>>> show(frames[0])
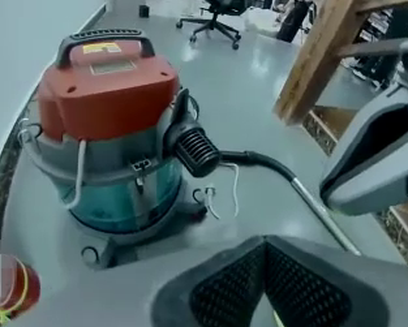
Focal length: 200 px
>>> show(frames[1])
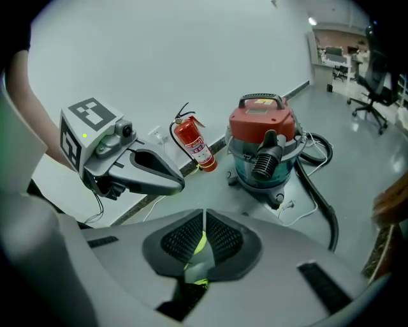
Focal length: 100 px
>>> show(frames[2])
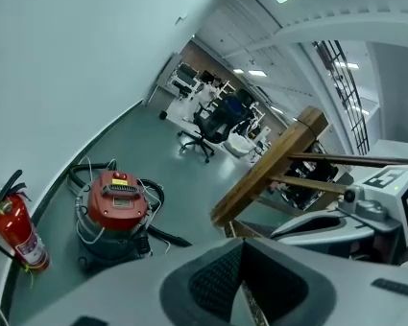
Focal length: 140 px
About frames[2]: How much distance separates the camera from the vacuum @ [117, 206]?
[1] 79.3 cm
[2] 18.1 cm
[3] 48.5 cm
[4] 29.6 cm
[3] 48.5 cm
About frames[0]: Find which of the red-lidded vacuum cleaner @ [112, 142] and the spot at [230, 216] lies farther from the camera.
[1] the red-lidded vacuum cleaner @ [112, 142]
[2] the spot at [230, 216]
[2] the spot at [230, 216]
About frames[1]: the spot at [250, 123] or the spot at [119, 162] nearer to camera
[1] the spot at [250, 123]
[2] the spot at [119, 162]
[2] the spot at [119, 162]
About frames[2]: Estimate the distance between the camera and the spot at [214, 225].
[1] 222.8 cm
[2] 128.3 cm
[2] 128.3 cm
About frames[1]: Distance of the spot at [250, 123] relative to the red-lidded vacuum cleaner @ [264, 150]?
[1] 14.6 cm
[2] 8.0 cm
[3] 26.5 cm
[2] 8.0 cm
